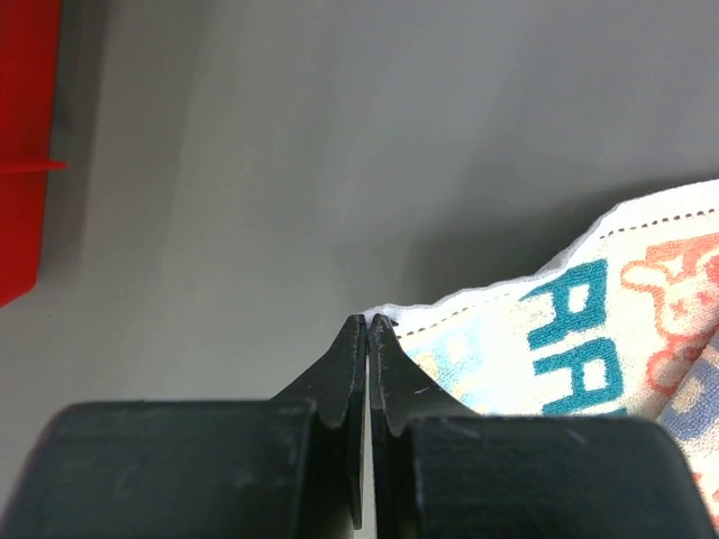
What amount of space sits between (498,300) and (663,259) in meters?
0.07

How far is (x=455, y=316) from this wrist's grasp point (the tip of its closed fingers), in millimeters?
54

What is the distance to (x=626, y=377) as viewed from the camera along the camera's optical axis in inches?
7.93

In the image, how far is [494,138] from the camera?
0.608 ft

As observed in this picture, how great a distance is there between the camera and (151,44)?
170 mm

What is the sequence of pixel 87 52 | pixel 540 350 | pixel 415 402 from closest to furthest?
1. pixel 415 402
2. pixel 87 52
3. pixel 540 350

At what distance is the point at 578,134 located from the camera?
18.6 centimetres

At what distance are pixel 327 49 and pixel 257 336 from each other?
4.94 inches

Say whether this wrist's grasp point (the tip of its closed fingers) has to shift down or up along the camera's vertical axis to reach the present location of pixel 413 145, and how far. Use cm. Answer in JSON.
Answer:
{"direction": "up", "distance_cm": 7.1}

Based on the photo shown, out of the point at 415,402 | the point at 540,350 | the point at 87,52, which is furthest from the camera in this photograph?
the point at 540,350

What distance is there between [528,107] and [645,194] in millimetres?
61

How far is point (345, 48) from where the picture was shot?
0.570ft

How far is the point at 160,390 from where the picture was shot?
0.683 ft

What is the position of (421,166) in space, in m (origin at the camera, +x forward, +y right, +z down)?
(0.187, 0.025, -0.043)

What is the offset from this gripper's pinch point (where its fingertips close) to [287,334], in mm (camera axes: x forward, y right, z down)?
(54, -35, 11)

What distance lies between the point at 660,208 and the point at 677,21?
0.07 m

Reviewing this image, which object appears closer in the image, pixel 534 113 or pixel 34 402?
pixel 534 113

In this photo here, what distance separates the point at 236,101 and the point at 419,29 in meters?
0.08

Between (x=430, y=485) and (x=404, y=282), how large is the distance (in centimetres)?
16.9

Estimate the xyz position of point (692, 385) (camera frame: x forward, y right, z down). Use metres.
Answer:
(0.198, 0.150, 0.053)

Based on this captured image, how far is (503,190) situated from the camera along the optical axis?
0.627 feet

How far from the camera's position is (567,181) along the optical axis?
191 millimetres

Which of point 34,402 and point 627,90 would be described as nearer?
point 627,90

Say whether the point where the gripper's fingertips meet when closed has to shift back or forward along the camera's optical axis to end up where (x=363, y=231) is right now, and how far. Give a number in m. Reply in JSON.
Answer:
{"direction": "forward", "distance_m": 0.044}

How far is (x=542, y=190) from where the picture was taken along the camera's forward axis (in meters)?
0.19

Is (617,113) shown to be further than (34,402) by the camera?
No

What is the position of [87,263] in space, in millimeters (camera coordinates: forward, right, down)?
(191, -119, -3)
